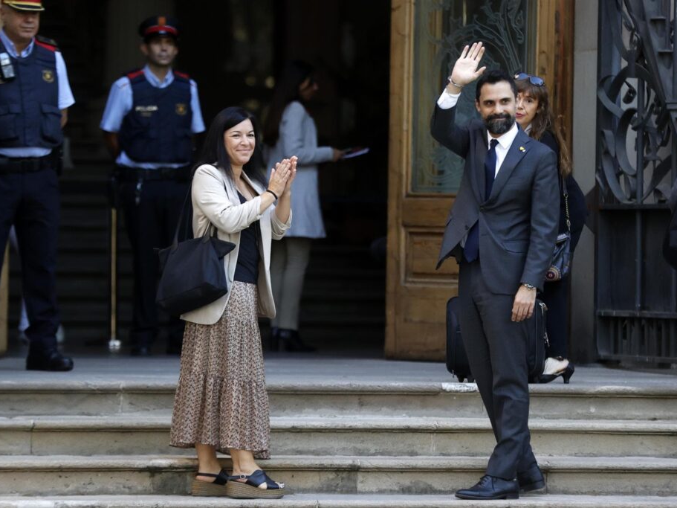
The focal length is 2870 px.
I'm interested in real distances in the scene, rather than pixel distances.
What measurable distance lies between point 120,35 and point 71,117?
1794 millimetres

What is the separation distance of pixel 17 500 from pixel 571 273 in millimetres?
5690

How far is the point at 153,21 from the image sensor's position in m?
17.3

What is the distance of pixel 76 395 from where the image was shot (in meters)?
13.8

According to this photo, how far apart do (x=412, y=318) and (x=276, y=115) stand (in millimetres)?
2189

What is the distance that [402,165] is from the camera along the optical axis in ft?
55.9

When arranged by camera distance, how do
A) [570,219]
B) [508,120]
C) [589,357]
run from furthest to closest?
[589,357], [570,219], [508,120]

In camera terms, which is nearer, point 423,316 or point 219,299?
point 219,299

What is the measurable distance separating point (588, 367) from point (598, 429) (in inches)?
122

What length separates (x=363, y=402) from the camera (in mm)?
14000

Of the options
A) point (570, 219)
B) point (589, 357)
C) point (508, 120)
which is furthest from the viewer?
point (589, 357)

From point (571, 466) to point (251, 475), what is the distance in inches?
62.1

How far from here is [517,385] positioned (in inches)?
472

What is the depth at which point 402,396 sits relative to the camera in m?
14.0

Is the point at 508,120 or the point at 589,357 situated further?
the point at 589,357

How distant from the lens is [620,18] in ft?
54.4

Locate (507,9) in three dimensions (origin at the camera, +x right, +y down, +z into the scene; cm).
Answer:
(100, -145, 1704)

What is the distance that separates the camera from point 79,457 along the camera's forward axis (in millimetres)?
13145

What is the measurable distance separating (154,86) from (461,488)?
5.10 metres

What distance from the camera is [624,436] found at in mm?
13651

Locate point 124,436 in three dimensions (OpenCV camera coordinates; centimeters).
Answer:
(-99, 85, 1329)

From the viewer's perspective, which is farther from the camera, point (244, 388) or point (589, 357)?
point (589, 357)

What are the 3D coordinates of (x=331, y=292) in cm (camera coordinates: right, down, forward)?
(-5, 31, 2319)
